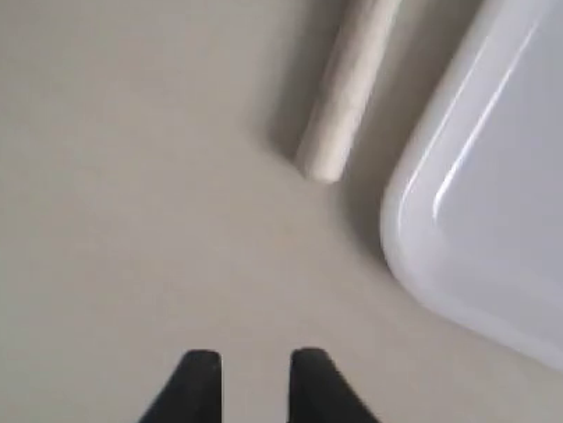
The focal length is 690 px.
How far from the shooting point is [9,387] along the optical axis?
235 mm

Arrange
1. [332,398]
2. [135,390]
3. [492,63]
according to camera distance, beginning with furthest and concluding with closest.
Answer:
[135,390], [492,63], [332,398]

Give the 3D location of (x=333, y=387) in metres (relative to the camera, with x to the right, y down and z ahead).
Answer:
(0.008, 0.026, 0.101)

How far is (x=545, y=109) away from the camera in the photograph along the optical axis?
0.208 meters

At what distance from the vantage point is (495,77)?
205 millimetres

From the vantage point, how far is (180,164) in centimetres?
21.6

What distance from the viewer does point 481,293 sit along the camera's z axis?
0.709 feet

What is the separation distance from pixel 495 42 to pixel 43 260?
15.6 cm

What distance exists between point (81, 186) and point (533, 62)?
0.469ft

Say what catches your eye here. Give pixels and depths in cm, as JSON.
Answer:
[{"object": "loose drumstick", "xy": [364, 41], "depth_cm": 20.4}]

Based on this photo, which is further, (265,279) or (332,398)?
(265,279)

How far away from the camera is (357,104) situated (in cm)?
20.5

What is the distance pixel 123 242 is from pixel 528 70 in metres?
0.135

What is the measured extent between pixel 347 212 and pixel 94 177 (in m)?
0.082

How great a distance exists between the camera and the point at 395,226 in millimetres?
208

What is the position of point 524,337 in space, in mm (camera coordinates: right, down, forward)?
(75, 39, 217)

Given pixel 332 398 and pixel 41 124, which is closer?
pixel 332 398

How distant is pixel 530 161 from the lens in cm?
21.0
